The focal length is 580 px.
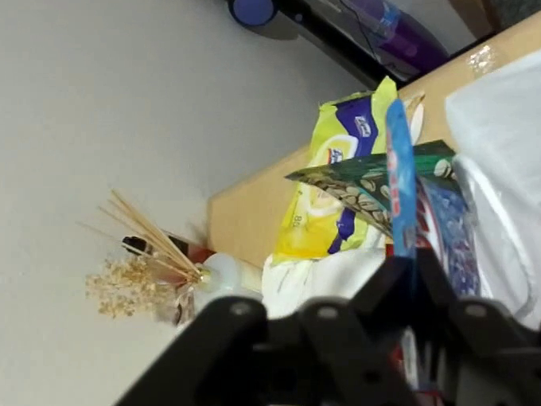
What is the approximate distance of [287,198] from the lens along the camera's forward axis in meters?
0.80

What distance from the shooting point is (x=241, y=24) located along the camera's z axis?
1263 millimetres

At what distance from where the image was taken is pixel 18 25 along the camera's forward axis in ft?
2.65

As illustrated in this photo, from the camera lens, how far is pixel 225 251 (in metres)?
0.86

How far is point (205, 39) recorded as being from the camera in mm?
1136

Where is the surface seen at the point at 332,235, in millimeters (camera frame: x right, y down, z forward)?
(71, 37, 658)

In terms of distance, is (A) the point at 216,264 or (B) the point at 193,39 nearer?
(A) the point at 216,264

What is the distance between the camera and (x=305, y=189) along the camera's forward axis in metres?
0.70

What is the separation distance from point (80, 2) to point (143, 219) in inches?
17.19

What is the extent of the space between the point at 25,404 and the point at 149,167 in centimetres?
38.4

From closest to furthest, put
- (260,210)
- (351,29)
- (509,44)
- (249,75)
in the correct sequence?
(509,44), (260,210), (249,75), (351,29)

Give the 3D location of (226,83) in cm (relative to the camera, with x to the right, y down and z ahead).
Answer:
(-8.3, -22.7, 112.7)

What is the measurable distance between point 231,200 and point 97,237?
217mm

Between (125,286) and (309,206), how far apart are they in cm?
22.8

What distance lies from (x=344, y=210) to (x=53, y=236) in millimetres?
347

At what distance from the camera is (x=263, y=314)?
122 mm

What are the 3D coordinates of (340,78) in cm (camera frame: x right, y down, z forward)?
(18.2, -32.3, 153.0)

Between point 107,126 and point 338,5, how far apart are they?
0.75 meters

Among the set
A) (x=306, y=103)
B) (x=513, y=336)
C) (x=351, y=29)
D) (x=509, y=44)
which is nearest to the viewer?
(x=513, y=336)

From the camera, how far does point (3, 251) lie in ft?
2.16

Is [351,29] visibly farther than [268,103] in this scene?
Yes

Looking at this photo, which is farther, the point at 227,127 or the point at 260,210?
the point at 227,127

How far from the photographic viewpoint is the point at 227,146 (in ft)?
3.42
